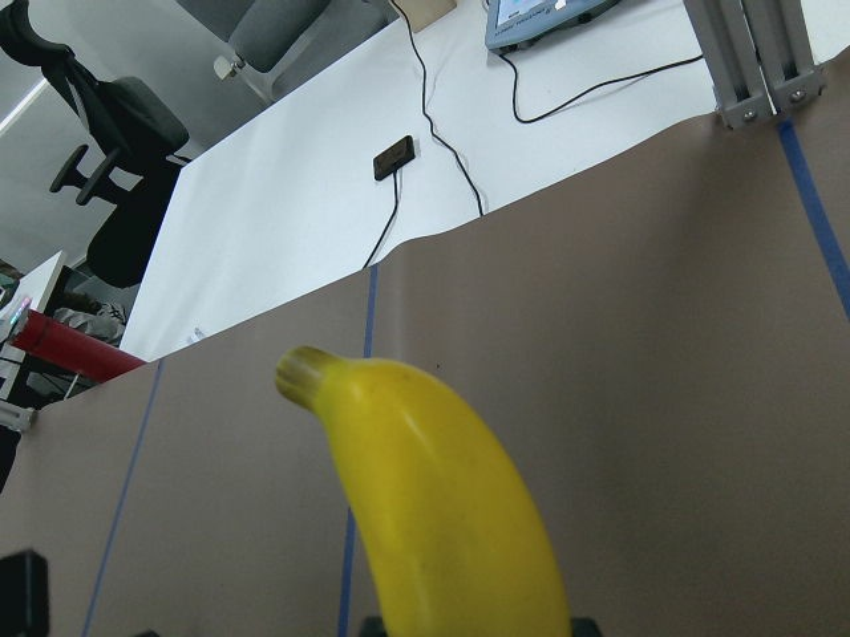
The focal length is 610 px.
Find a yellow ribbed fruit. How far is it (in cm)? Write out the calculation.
Position in the image: (456, 540)
Opposite edges: (357, 526), (509, 458)
Size in pixels = √((509 − 357)² + (526 − 458)²) = 167 px
Actual size ≈ 3.8 cm
Depth = focal length × actual size / size in pixels = 610 × 3.8 / 167 = 13.9 cm
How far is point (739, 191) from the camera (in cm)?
44.7
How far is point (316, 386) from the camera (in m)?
0.17
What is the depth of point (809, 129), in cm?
43.4
